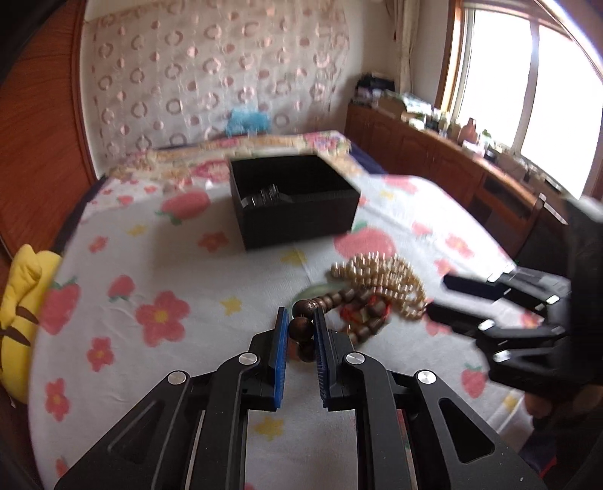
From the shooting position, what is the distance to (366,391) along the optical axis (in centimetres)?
6.1

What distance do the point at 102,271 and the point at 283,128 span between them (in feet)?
6.792

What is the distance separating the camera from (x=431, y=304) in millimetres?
143

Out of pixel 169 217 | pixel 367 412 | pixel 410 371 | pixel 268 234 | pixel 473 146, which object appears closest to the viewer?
pixel 367 412

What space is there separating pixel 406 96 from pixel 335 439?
6.860 ft

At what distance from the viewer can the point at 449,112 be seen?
4.556 ft

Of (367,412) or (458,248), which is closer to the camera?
(367,412)

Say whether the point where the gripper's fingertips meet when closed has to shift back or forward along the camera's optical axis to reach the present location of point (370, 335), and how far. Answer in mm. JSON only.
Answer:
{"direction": "forward", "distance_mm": 51}

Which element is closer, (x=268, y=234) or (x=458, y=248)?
(x=268, y=234)

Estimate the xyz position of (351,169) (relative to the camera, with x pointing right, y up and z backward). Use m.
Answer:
(0.253, 0.435, -1.091)

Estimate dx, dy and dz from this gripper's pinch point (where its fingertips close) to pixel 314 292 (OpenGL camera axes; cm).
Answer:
(1.3, 0.2, -7.9)

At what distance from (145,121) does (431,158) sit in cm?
222.7

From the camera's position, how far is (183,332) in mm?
166

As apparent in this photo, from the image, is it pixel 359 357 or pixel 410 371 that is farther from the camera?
pixel 410 371

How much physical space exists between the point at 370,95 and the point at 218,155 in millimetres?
1531

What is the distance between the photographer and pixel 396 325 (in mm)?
190

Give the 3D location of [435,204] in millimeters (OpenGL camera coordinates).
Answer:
(247, 96, -367)

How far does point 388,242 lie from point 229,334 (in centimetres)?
20.9

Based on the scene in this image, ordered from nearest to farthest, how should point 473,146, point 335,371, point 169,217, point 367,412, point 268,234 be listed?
point 367,412, point 335,371, point 268,234, point 169,217, point 473,146

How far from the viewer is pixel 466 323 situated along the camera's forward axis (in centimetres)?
11.8

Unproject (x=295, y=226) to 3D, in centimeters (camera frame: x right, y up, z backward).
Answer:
(-0.5, 3.0, -23.5)

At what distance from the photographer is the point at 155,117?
1.395 m

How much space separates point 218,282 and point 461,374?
24.2 centimetres

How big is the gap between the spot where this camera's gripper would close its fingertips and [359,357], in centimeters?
5.6

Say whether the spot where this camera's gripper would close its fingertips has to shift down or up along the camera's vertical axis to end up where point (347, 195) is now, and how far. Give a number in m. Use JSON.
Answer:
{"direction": "up", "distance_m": 0.098}

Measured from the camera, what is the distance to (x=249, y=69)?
142.5cm

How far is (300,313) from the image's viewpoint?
11.9 centimetres
